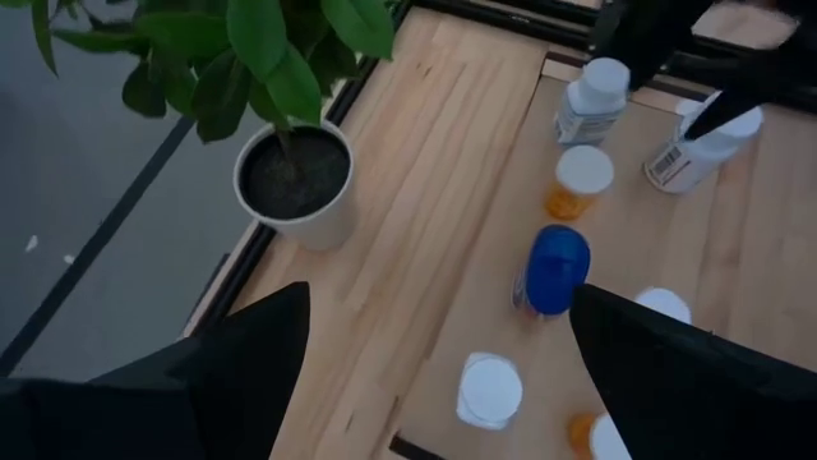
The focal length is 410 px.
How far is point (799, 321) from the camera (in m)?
0.491
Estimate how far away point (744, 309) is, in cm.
49.9
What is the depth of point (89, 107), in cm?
176.1
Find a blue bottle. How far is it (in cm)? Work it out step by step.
Position in the image: (557, 266)
Edge pixels: (534, 311), (574, 230)
Size in pixels = sqrt((574 - 534)^2 + (311 - 230)^2) = 90 px
Actual size: about 6.5 cm
Depth = focal length * actual size / size in pixels = 410 * 6.5 / 90 = 29.6 cm
